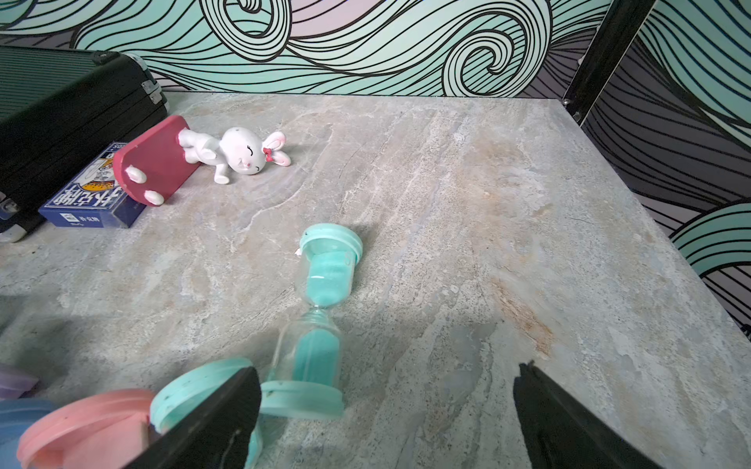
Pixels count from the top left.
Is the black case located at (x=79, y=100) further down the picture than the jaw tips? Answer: No.
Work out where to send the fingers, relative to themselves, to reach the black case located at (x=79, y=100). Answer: Left by 282mm / up by 81mm / forward by 203mm.
